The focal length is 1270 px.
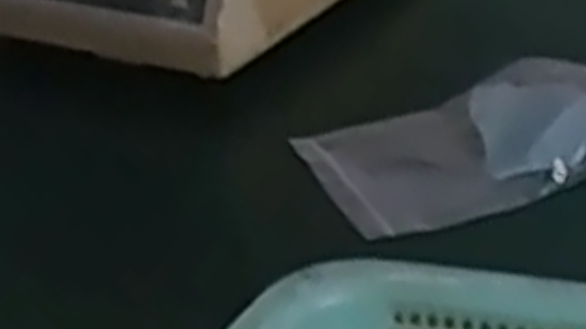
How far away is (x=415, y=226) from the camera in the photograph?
2.134 ft

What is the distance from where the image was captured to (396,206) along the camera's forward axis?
66.5 cm

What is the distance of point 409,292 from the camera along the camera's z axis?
45.1cm

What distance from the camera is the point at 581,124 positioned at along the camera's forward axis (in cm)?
69.2

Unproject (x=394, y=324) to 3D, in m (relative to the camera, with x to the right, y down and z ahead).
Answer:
(0.036, 0.057, 0.454)

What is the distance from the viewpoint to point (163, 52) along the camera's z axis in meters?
0.764

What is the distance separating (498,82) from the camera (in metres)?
0.744

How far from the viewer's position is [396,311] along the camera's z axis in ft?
1.487

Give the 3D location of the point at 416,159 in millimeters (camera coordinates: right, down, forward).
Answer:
(67, -3, 692)

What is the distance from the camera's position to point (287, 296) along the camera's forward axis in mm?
439

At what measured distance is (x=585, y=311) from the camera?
433 millimetres

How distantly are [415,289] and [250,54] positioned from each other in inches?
13.98

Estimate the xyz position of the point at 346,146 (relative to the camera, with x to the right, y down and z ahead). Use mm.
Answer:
(31, -10, 729)
